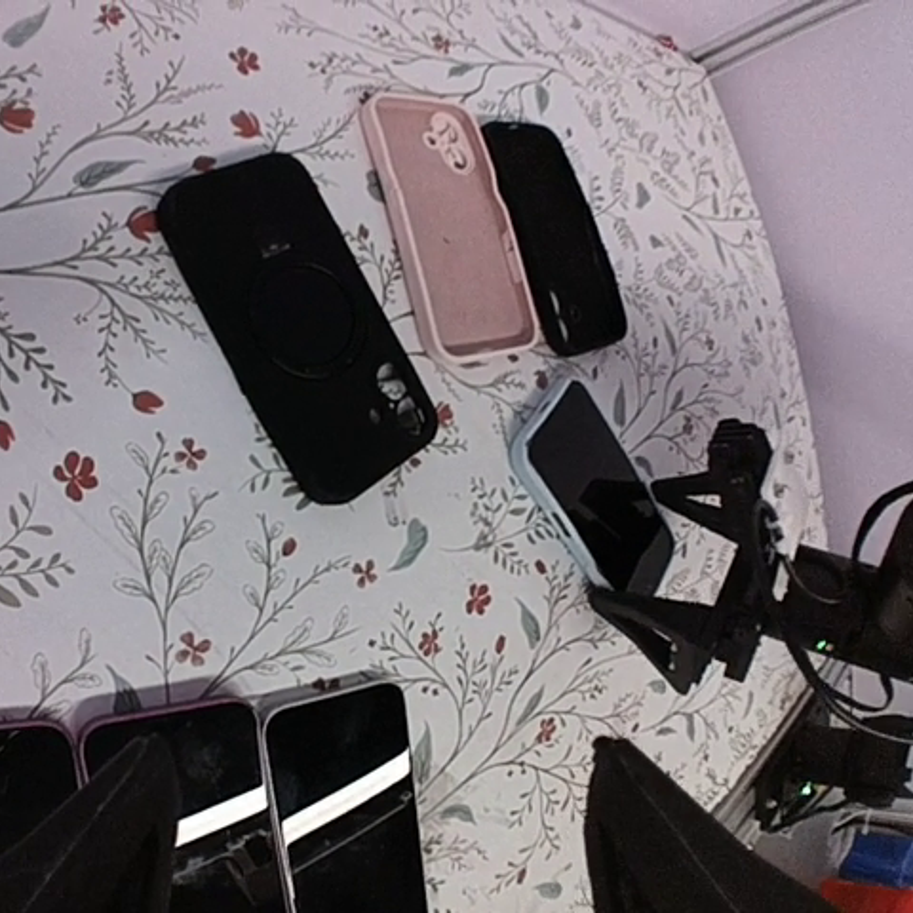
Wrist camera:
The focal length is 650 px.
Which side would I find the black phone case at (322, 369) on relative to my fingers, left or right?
left
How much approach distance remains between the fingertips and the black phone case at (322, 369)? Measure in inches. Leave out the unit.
7.6
